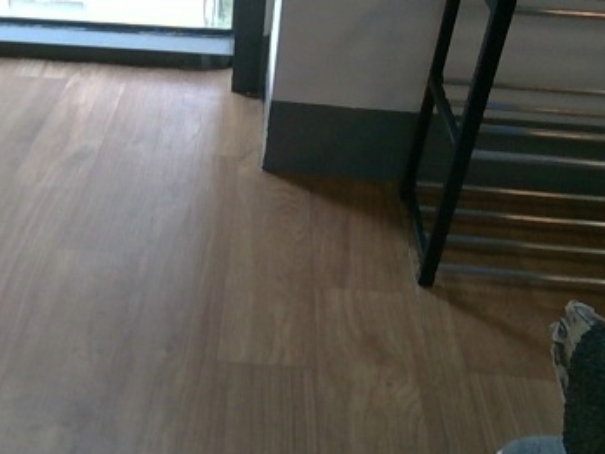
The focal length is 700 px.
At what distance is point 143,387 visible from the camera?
71.0 centimetres

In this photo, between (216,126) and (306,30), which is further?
(216,126)

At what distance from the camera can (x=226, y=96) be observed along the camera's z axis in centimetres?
123.2

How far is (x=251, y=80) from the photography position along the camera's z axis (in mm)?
1266

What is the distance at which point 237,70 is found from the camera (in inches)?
49.43

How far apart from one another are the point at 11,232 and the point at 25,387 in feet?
0.846

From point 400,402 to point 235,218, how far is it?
1.108ft

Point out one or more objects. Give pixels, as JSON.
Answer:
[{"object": "rack", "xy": [515, 6]}]

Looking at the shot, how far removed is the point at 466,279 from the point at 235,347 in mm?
305

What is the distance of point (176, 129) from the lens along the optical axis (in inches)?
44.29

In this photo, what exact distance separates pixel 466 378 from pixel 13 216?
600mm

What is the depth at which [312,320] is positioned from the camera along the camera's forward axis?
0.805 m

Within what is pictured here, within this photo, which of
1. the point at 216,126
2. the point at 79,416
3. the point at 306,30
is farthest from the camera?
the point at 216,126

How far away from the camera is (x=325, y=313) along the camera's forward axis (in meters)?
0.818

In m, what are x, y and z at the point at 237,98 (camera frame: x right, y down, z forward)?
(-0.117, -0.230, 1.227)

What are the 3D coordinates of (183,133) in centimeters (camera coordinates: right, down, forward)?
(-19.6, -15.5, 112.1)

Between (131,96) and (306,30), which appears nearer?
(306,30)

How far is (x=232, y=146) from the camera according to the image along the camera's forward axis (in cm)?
109.5
